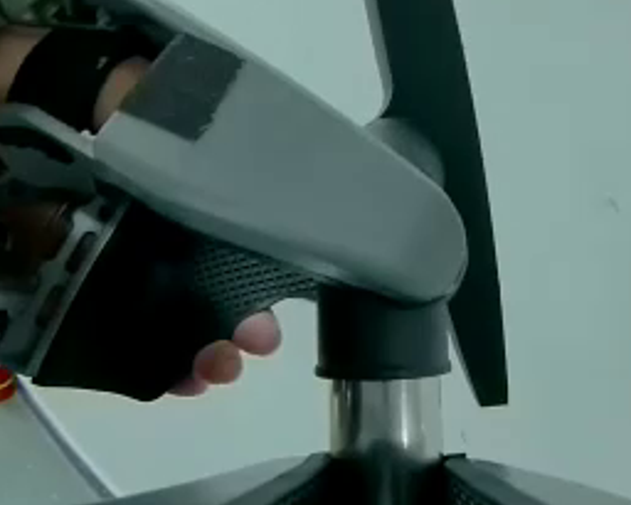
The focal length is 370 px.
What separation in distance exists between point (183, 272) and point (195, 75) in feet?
0.212

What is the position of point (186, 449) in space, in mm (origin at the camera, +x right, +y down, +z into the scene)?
(-209, 301, 538)

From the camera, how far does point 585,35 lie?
0.228m

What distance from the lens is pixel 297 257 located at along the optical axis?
0.315 ft

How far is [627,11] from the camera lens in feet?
0.671

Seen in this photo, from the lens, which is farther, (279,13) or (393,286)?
(279,13)

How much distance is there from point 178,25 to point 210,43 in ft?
0.044

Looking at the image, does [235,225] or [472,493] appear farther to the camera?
[235,225]

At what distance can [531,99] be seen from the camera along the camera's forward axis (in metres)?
0.262

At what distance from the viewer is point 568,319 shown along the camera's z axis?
260 mm

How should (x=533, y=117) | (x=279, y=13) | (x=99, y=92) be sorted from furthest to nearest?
(x=279, y=13), (x=533, y=117), (x=99, y=92)

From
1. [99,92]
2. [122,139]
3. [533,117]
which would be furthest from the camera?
[533,117]

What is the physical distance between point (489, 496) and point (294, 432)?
39.3 cm

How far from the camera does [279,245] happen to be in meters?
0.094

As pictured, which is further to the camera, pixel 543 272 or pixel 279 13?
pixel 279 13

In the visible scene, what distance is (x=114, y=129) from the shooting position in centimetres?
8.6

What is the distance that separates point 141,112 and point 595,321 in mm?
326

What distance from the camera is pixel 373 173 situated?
0.095 metres

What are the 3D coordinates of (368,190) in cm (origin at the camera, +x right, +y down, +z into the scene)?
(1.3, -1.6, 9.5)

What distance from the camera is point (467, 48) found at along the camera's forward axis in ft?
0.941

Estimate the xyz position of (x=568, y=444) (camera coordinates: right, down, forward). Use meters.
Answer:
(0.223, 0.178, 0.264)

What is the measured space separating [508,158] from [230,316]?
26.1 cm

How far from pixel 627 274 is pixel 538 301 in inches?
3.05
